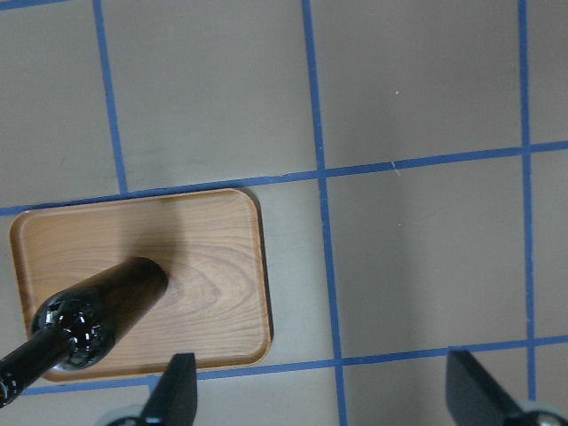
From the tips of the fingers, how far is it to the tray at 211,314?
37.6cm
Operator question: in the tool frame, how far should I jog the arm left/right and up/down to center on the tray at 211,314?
10.8cm to the left; 10.7cm down
